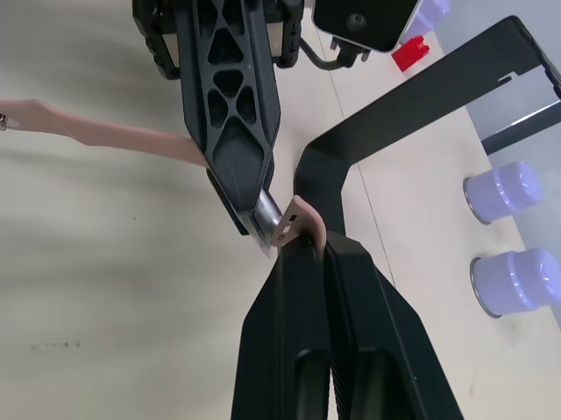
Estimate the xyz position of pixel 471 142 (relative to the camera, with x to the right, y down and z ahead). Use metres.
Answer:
(0.337, -0.120, 0.591)

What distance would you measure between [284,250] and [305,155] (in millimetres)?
223

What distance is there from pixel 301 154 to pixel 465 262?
262 mm

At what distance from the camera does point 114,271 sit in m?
0.166

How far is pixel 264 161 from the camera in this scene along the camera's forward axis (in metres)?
0.100

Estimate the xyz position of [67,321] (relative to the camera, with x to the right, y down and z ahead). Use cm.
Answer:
(-9.2, 4.8, 14.7)

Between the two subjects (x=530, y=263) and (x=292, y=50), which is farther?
(x=530, y=263)

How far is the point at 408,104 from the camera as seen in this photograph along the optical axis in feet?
0.763

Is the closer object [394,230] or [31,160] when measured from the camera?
[31,160]

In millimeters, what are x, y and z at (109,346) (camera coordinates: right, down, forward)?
(-76, 61, 153)

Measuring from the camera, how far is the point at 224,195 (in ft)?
0.332

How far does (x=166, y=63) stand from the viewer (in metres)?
0.133

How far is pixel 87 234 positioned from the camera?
0.164m

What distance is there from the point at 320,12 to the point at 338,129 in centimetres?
13.3

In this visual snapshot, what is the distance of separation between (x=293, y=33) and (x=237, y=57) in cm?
4.2

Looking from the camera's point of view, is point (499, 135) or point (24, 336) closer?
point (24, 336)

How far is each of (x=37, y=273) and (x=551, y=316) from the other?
0.662m

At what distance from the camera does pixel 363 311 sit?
62 mm

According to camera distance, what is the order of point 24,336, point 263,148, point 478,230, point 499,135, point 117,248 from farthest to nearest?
point 499,135 > point 478,230 > point 117,248 > point 24,336 > point 263,148

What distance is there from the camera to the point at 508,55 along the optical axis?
0.596ft

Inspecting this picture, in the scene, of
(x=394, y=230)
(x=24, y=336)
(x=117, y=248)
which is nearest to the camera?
(x=24, y=336)

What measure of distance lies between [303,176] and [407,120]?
0.293ft

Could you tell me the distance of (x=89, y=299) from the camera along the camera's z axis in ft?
0.509
